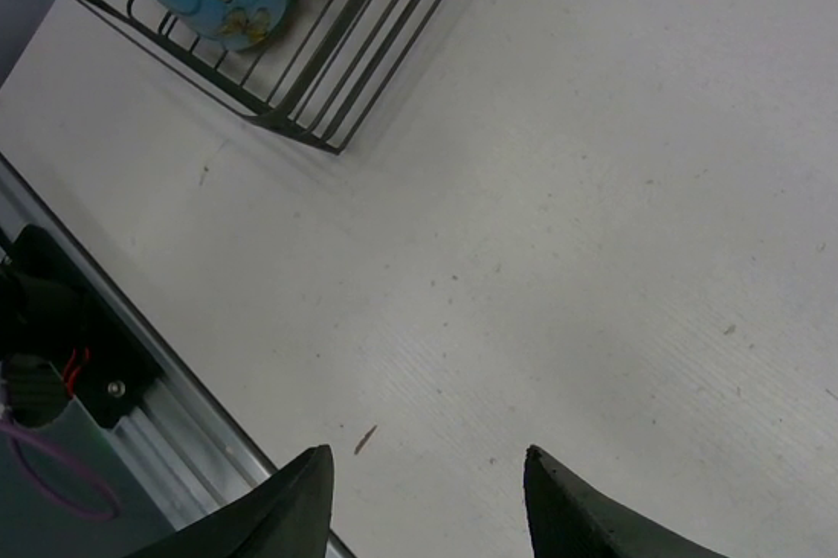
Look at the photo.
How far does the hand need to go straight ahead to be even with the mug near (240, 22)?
around 37.8 cm
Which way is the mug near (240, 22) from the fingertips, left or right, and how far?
13.5 cm to the left
